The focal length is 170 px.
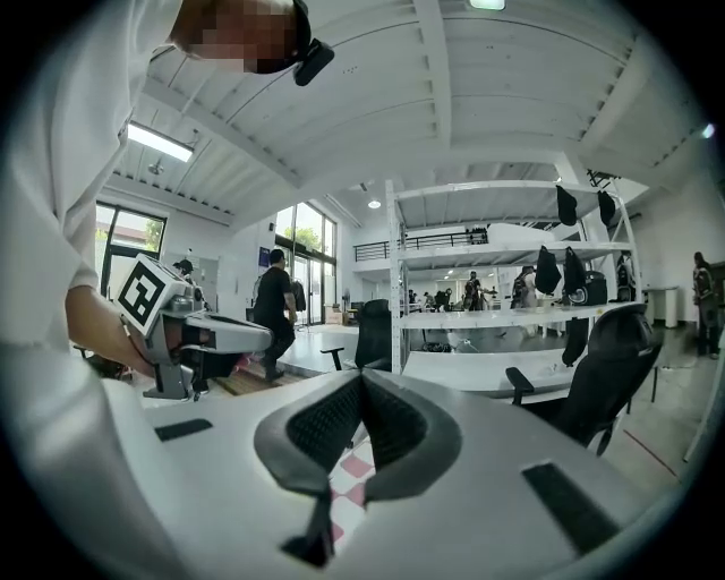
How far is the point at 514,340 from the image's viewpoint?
2.48 meters

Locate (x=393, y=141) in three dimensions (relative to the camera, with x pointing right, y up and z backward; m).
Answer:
(0.329, 1.585, -1.501)

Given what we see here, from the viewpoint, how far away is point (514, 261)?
1123 mm

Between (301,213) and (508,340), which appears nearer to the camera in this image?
(508,340)

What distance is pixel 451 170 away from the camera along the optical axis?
4.08 m

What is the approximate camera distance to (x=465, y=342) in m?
2.78

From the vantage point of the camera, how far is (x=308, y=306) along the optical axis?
207.66 inches

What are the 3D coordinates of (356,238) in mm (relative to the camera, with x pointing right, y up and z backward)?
(-285, 1963, -6725)

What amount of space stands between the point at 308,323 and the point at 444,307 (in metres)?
4.05

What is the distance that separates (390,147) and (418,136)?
1.097 ft

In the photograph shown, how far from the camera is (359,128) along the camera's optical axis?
134.8 centimetres

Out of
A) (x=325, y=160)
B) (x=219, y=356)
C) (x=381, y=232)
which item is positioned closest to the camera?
(x=219, y=356)

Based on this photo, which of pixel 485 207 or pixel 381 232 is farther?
pixel 381 232

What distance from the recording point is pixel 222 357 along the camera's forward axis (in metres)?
0.17

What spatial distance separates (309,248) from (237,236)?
8.253 ft

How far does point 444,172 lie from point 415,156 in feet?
12.77

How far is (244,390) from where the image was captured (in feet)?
5.16
